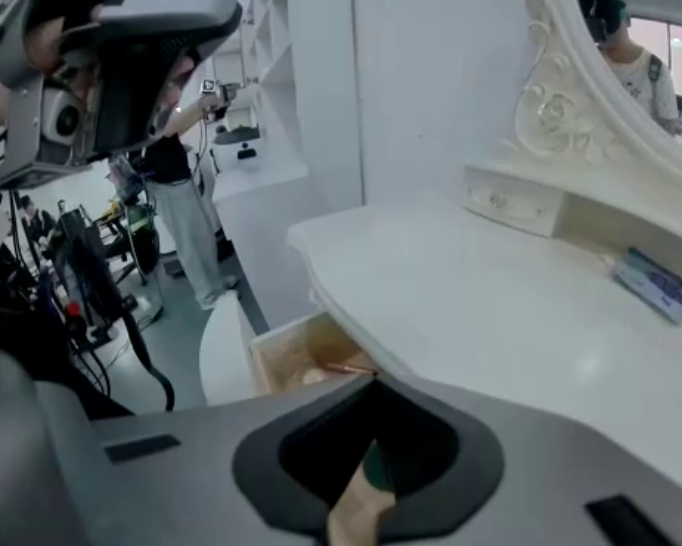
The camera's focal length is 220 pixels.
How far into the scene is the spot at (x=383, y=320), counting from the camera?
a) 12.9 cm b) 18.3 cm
b
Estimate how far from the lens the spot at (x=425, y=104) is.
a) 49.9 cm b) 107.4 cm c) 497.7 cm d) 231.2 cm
a
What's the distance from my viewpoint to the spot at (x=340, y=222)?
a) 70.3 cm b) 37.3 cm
b
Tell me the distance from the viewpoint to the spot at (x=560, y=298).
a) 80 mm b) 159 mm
b
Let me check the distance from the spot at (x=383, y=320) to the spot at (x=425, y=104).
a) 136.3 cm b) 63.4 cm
b
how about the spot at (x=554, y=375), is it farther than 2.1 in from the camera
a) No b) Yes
b
